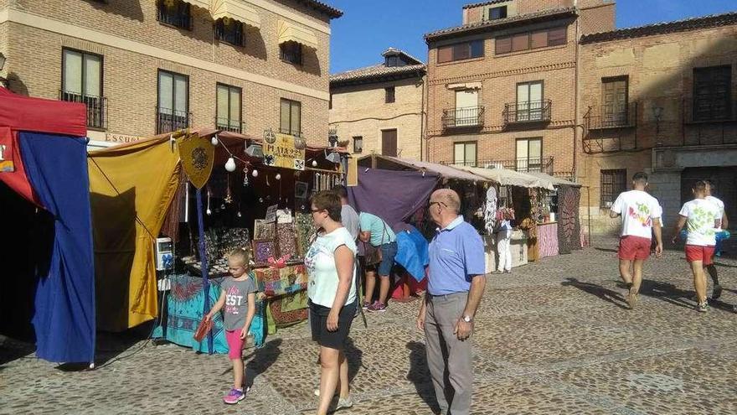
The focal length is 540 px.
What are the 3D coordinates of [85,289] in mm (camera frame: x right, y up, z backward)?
(-2718, -787, -5219)

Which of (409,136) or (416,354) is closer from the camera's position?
(416,354)

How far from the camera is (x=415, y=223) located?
1004cm

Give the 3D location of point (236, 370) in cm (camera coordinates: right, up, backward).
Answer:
(-109, -134, -450)

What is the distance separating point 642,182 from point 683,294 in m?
2.83

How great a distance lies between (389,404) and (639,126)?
24127mm

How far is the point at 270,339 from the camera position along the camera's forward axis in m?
6.40

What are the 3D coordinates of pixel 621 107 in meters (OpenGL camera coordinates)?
(11.72, 4.61, -25.17)

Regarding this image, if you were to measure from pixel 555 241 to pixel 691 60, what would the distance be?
12.8 meters

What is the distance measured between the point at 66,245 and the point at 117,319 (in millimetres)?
1248

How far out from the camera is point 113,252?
20.1 ft

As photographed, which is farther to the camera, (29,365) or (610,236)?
(610,236)

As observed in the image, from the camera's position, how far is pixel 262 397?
15.0 ft

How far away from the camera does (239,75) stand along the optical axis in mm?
19750

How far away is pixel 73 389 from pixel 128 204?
2.17 metres

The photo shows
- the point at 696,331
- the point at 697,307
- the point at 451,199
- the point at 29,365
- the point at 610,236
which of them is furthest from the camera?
the point at 610,236

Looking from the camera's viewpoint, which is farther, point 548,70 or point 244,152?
point 548,70

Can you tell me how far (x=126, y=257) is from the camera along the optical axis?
6074 millimetres

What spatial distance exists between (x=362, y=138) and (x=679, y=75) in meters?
16.5

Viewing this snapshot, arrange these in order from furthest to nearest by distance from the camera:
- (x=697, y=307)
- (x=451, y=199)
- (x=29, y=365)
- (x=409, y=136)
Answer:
(x=409, y=136), (x=697, y=307), (x=29, y=365), (x=451, y=199)

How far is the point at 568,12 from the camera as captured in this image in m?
25.8

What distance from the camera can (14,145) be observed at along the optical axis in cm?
464

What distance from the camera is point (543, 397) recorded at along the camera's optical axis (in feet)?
14.9
